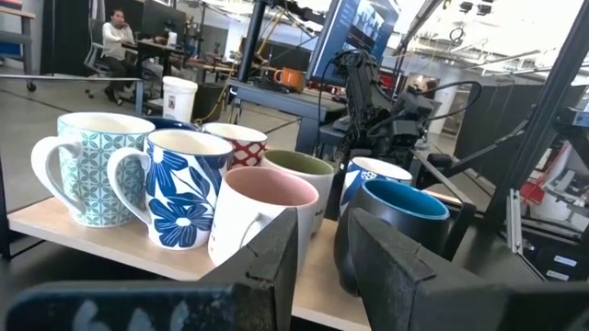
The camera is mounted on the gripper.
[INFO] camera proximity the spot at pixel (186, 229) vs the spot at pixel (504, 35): spot at pixel (186, 229)
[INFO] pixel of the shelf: (102, 241)
